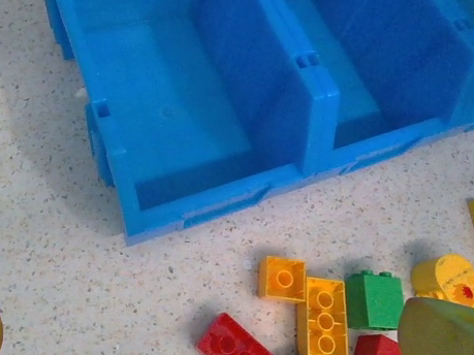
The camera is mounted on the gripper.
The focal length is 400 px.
Operator: Which way should the orange-yellow plastic brick at (321, 316) slide to get closer to the centre of the photo, left or right?
Robot: Left.
Operator: If the orange-yellow plastic brick at (321, 316) were spun around to face directly toward the small red plastic brick at (229, 347), which side of the picture would it be facing, left or right?
Robot: Left.
